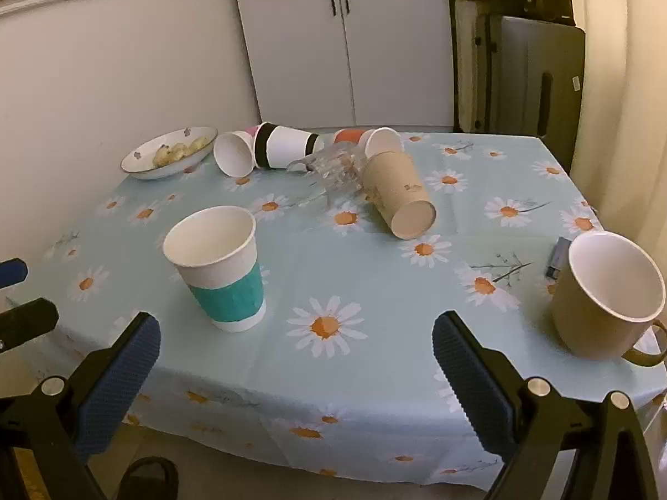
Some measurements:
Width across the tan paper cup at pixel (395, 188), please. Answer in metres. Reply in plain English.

0.06 meters

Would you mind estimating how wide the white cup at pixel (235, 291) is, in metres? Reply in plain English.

That'd be about 0.06 meters.

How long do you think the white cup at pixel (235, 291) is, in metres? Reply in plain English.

My estimate is 0.10 meters.

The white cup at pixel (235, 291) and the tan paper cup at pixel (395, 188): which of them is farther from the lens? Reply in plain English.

It would be the tan paper cup.

